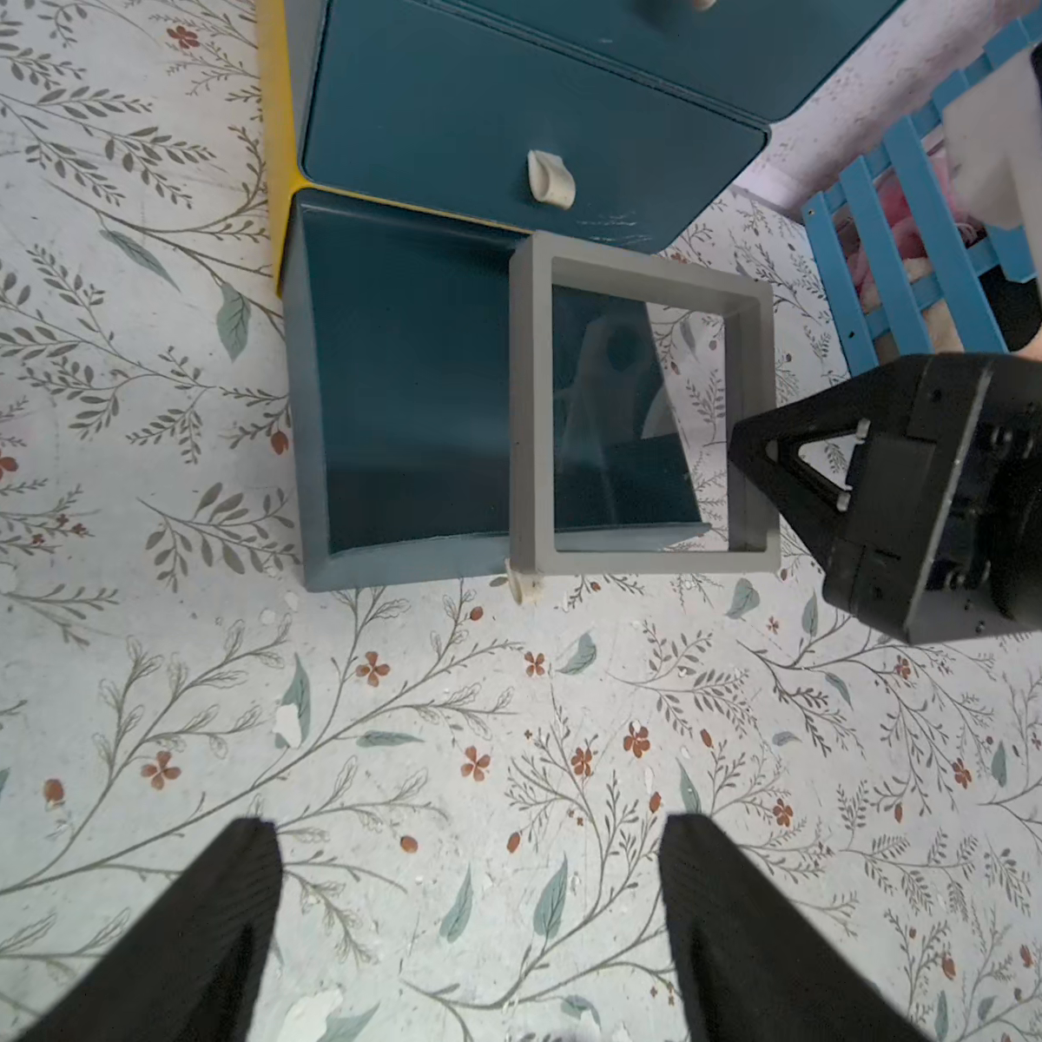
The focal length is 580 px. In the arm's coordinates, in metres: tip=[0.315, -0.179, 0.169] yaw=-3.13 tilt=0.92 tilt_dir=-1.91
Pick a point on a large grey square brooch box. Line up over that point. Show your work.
Large grey square brooch box: pixel (530, 425)
Going straight down, the gripper lands at: (315, 793)
Gap right in the image ≈ 0.039 m
Gap up in the image ≈ 0.109 m
Image right, in the arm's axes = (cos(yaw), sin(yaw)) = (cos(-3.13), sin(-3.13)) = (-1.000, -0.012)
Image up, in the arm's axes = (-sin(yaw), cos(yaw)) = (0.012, -1.000)
Move = gap right × image right + gap up × image up = 0.039 × (-1.000, -0.012) + 0.109 × (0.012, -1.000) = (-0.038, -0.109) m
New position = tip + move = (0.315, -0.179) + (-0.038, -0.109) = (0.277, -0.288) m
Length of the move = √((-0.038)² + (-0.109)²) = 0.115 m
Lined up to begin with (within 0.02 m)? 0.115 ≥ 0.02, so no
